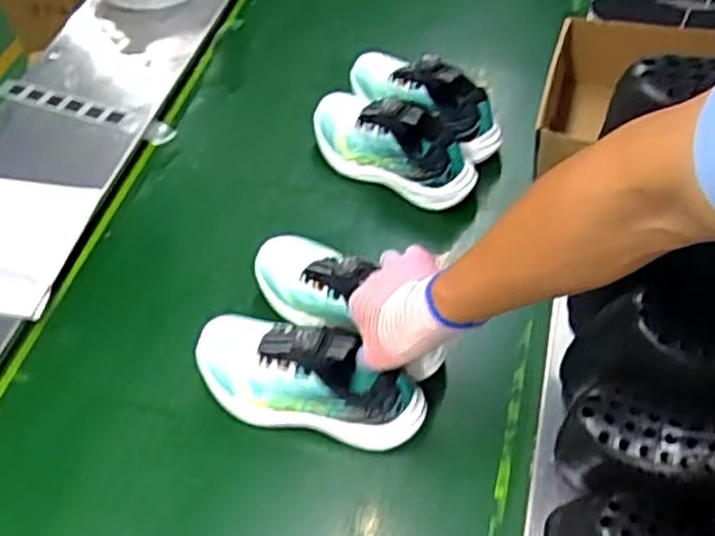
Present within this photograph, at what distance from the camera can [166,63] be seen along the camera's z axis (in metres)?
1.236

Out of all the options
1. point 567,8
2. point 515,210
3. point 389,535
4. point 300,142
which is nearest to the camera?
point 515,210

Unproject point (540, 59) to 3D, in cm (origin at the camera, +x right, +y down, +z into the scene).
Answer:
(26.6, -30.3, 106.4)

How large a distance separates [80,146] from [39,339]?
30.7 centimetres

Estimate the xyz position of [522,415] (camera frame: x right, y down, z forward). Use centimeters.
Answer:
(16.1, 14.4, 71.4)

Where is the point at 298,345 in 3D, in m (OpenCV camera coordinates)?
(-0.055, 0.072, 0.677)

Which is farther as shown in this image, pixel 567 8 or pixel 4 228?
pixel 567 8

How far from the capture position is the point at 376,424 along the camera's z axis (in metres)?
0.687

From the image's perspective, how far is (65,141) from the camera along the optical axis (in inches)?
39.27

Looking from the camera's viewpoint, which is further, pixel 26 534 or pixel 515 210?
pixel 26 534

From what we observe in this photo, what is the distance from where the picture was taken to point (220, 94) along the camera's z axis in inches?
42.10

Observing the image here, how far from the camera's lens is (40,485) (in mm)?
721

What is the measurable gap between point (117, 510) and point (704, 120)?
61.5cm

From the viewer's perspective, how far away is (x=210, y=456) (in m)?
0.728

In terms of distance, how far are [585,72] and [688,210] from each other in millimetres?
530

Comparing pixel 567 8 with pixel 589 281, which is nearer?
pixel 589 281

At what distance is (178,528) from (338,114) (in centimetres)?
53.3

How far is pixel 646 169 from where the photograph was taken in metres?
0.399

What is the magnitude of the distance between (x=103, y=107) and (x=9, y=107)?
14.2 centimetres

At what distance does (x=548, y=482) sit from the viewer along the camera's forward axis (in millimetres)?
655

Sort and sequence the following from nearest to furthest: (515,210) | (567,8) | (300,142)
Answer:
1. (515,210)
2. (300,142)
3. (567,8)

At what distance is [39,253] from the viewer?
868 mm

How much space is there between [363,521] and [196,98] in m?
0.671
